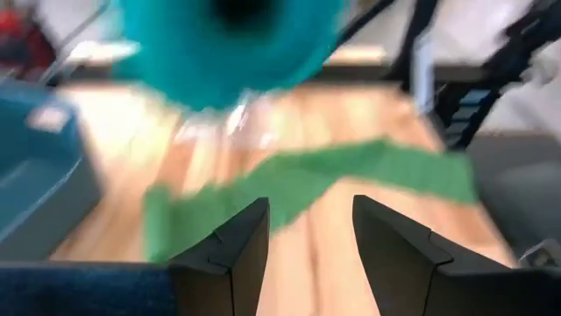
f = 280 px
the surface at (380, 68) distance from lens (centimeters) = 63.2
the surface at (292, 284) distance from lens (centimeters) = 30.8
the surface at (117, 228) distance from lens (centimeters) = 35.0
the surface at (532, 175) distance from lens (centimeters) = 46.2
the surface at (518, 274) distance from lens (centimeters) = 3.9
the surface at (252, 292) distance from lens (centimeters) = 7.8
